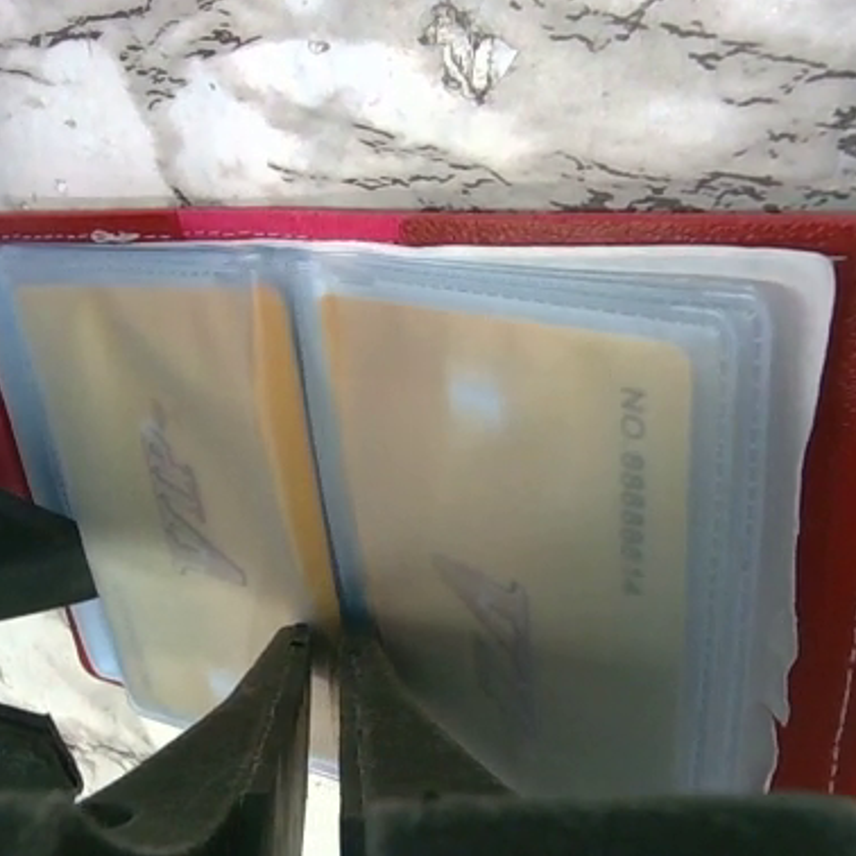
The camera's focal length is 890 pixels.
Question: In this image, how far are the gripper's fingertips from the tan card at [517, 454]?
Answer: 56 mm

